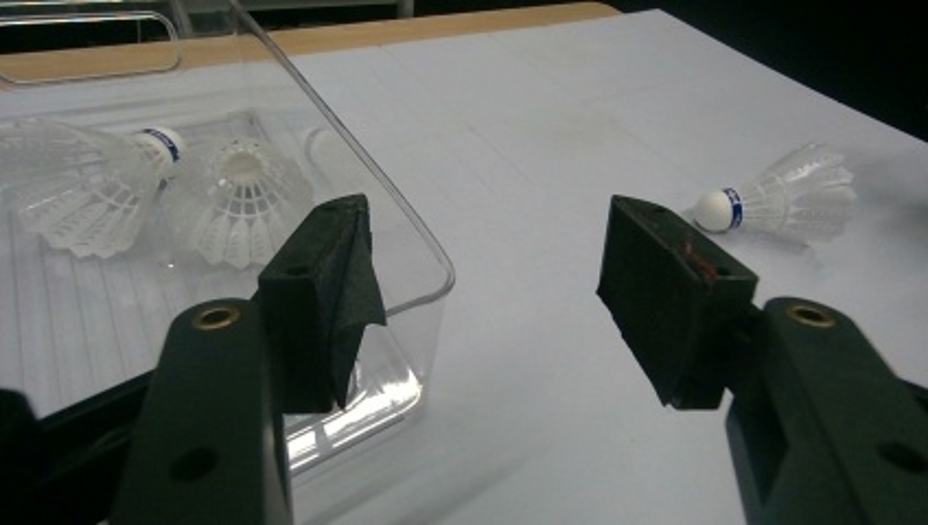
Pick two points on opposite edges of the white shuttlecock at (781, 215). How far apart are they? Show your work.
Actual span ≈ 4.8 cm
Opposite edges: (762, 174), (794, 241)
Span in the image = sqrt((794 - 762)^2 + (241 - 174)^2) = 74 px
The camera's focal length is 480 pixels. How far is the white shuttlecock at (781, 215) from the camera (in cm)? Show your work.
Depth = focal length * actual span / span in the image = 480 * 4.8 / 74 = 31.1 cm
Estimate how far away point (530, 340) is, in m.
0.23
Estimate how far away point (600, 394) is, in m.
0.21
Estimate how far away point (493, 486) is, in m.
0.18
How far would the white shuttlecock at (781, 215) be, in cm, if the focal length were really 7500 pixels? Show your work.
Depth = focal length * actual span / span in the image = 7500 * 4.8 / 74 = 486.5 cm
